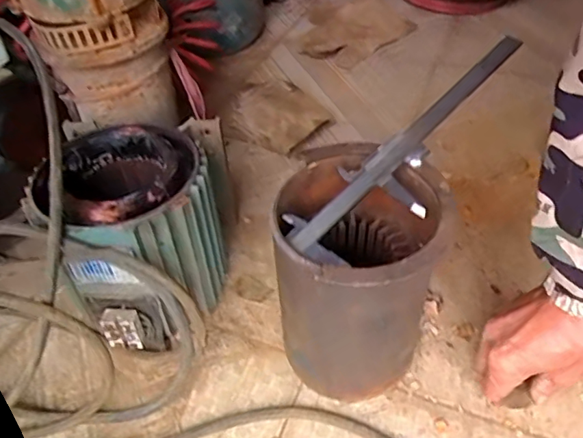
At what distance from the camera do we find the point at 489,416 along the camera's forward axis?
1.500 feet

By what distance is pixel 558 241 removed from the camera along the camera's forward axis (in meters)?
0.360

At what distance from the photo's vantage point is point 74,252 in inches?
16.64

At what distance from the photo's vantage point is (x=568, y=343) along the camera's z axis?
0.385m

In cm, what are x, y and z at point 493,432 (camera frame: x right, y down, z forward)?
(17.5, 18.5, 44.8)

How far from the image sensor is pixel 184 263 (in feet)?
1.572

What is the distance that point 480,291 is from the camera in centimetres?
55.3

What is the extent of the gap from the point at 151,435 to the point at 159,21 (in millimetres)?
433

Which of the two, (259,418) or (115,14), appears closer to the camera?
(259,418)

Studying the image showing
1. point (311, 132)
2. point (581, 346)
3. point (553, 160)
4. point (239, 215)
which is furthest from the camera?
point (311, 132)

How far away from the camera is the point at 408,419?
1.504 feet

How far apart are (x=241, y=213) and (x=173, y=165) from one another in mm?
206

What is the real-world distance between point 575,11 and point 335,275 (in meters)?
1.085

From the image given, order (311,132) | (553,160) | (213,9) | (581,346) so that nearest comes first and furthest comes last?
(553,160) < (581,346) < (311,132) < (213,9)

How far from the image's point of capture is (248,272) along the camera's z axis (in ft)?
1.923

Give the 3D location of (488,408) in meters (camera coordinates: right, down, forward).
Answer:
(0.176, 0.169, 0.461)

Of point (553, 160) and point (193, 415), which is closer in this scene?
point (553, 160)

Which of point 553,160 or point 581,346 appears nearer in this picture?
point 553,160

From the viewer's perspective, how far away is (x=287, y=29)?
104.1 centimetres

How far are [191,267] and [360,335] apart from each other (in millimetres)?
180

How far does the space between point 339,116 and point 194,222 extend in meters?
0.383

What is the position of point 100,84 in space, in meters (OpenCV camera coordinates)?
(-0.206, -0.145, 0.556)

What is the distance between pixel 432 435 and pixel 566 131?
10.87 inches
